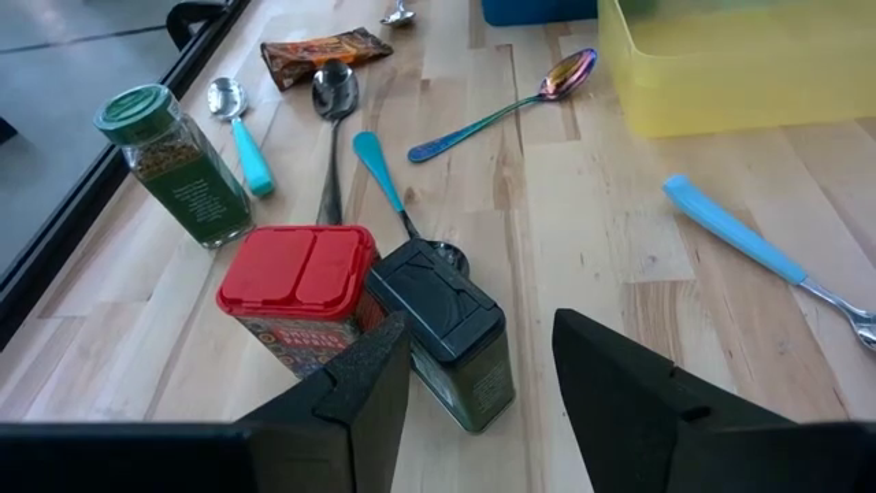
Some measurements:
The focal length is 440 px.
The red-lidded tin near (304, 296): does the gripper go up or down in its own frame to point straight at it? In the gripper's frame, the vertical direction toward the red-lidded tin near (304, 296) is down.
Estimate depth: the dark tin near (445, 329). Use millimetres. The dark tin near (445, 329) sits about 159 mm away.
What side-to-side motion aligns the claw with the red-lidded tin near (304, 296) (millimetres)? Around 66 mm left.
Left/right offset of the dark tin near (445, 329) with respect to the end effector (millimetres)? Around 9 mm left.
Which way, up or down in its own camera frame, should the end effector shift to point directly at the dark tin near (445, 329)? Down, in the image.
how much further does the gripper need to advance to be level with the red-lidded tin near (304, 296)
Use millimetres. 67 mm ahead.
